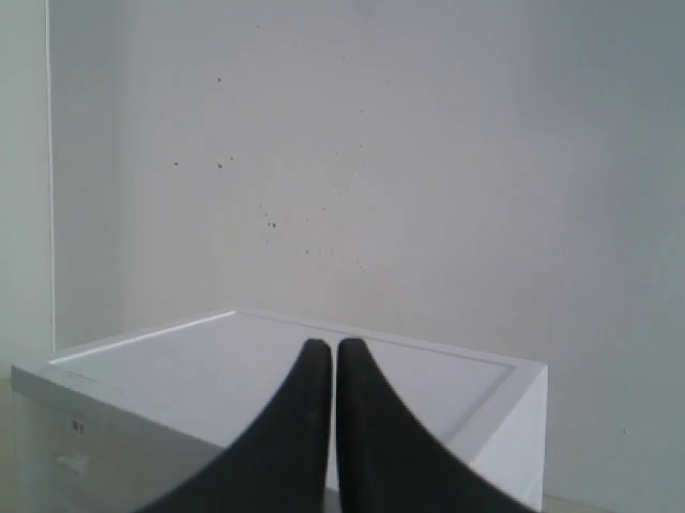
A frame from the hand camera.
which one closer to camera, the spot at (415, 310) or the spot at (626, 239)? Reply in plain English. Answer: Pretty sure it's the spot at (626, 239).
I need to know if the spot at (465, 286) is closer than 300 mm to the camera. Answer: No.
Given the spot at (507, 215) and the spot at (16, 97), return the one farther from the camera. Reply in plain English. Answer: The spot at (16, 97), I'd say.
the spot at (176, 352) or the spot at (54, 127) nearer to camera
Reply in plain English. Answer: The nearer one is the spot at (176, 352).
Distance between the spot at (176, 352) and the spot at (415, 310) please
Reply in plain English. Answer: That's roughly 352 mm.
